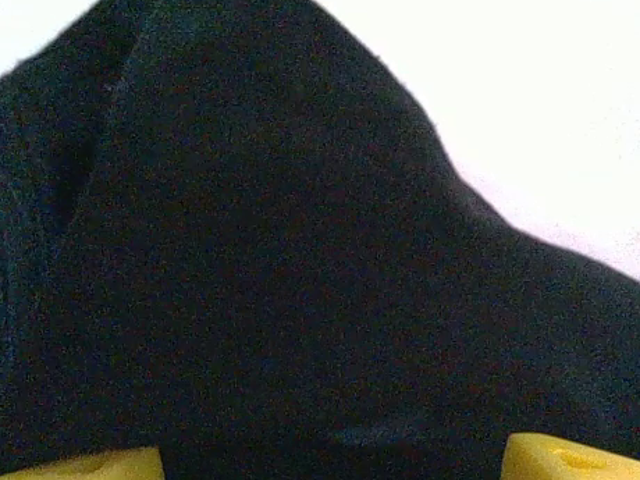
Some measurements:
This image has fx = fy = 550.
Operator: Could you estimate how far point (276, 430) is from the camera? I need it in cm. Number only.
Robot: 9.9
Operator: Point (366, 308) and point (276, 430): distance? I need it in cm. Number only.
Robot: 3.0
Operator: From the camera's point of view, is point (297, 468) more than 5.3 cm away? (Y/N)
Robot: Y
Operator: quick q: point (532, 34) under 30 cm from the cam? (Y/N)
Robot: Y
